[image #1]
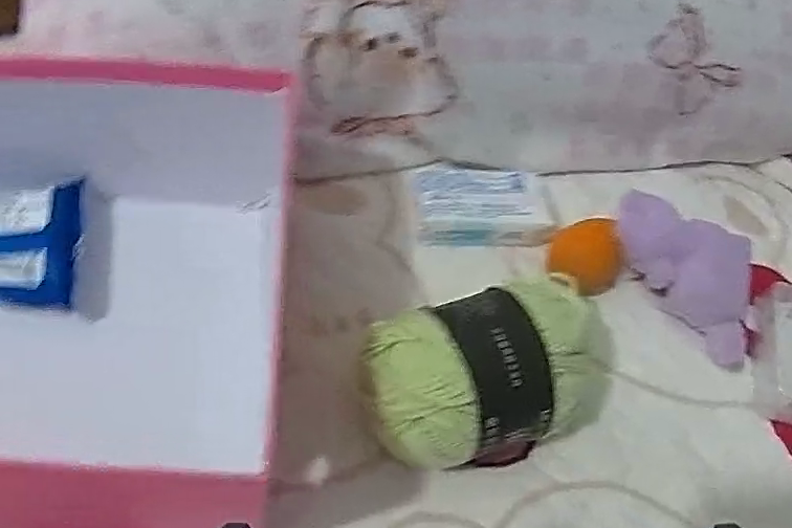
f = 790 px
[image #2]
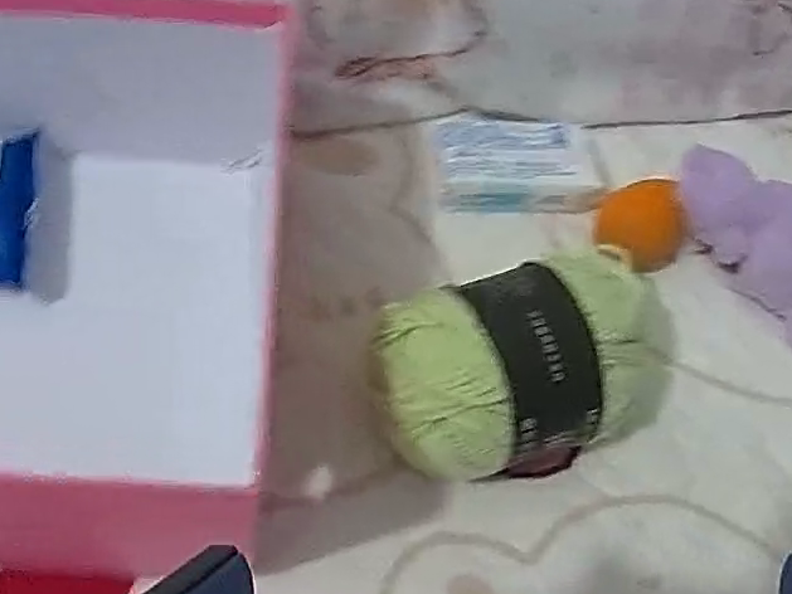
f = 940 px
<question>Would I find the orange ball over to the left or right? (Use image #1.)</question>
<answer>Right</answer>
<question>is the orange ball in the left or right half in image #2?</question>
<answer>Right</answer>
